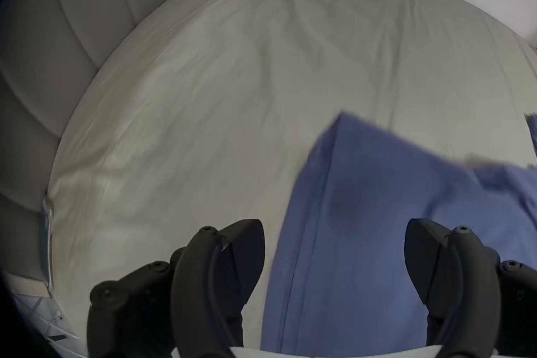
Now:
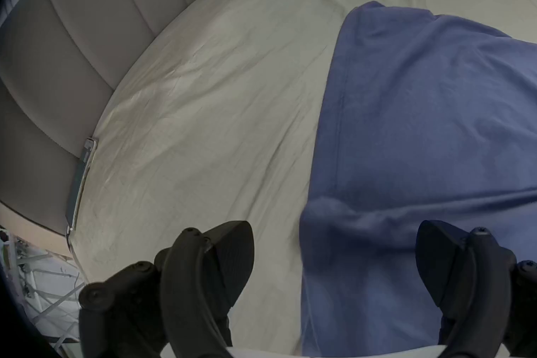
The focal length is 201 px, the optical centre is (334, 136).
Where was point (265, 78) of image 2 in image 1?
[182, 225]
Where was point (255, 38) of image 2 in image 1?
[174, 144]
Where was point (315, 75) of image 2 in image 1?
hidden
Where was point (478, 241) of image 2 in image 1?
on the gripper
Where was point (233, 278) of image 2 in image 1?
on the gripper
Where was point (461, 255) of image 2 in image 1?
on the gripper
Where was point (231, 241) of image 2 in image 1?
on the gripper
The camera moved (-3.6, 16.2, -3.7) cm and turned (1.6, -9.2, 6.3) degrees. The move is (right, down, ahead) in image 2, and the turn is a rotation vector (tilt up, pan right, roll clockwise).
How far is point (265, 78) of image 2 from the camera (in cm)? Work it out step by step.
Same point in image 1: (182, 225)
Lens distortion: too large to triangulate
Estimated depth ≈ 19.6 cm
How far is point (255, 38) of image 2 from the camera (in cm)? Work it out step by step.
Same point in image 1: (174, 144)
Lens distortion: too large to triangulate
Estimated depth ≈ 23.6 cm
